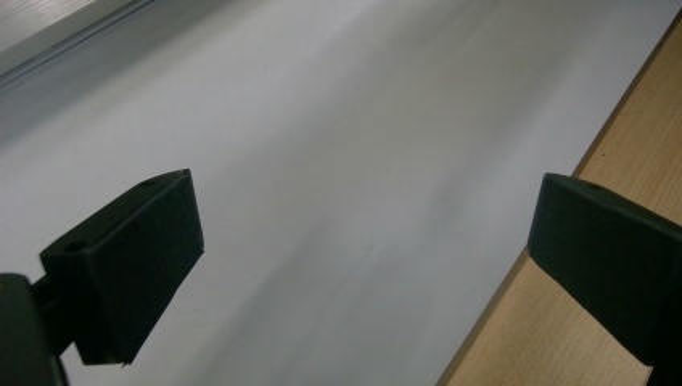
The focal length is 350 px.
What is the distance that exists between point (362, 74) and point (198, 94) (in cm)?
8.5

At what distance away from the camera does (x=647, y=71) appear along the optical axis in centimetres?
19.5

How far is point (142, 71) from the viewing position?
0.613 ft

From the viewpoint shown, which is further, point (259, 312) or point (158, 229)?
point (259, 312)

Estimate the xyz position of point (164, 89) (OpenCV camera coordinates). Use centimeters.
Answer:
(-9.2, -5.4, 18.0)

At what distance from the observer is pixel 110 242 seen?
0.062 meters

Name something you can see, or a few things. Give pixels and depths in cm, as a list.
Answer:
- wooden strip (628, 161): 16.9 cm

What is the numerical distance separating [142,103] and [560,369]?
0.707 feet

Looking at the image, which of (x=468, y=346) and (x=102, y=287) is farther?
(x=468, y=346)

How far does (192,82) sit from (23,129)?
3.26 inches

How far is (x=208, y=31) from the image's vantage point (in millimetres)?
201

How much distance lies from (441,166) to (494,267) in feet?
0.157

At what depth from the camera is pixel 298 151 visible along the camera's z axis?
0.159m

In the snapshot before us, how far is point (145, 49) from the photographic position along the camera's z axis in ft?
0.640

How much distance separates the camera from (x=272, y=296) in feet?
0.419

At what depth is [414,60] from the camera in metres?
0.186

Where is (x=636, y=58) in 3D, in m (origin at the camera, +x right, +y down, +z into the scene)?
(0.155, -0.071, 0.182)

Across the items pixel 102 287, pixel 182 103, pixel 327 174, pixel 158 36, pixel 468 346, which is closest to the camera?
pixel 102 287
